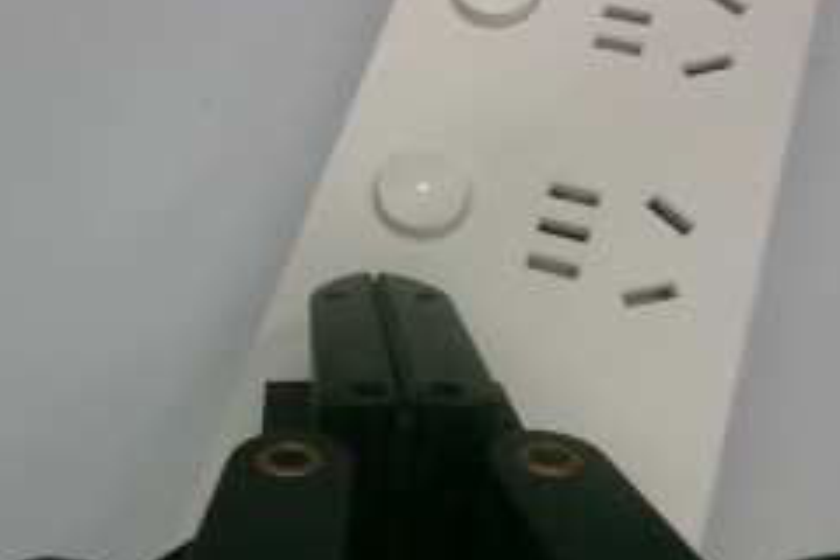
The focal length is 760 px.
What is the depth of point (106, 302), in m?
0.159
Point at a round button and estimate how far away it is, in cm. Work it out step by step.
Position in the image: (425, 194)
Edges: (376, 194), (467, 194)
Apparent size = 467 - 376 = 91 px
Real size ≈ 1.4 cm
Depth = focal length × real size / apparent size = 760 × 1.4 / 91 = 11.7 cm
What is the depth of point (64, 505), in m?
0.146
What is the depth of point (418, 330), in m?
0.092
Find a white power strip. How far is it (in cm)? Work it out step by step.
Position in the image: (551, 173)
Edges: (328, 172), (759, 265)
Apparent size = √((759 - 328)² + (265 - 172)²) = 441 px
Real size ≈ 6.9 cm
Depth = focal length × real size / apparent size = 760 × 6.9 / 441 = 11.9 cm
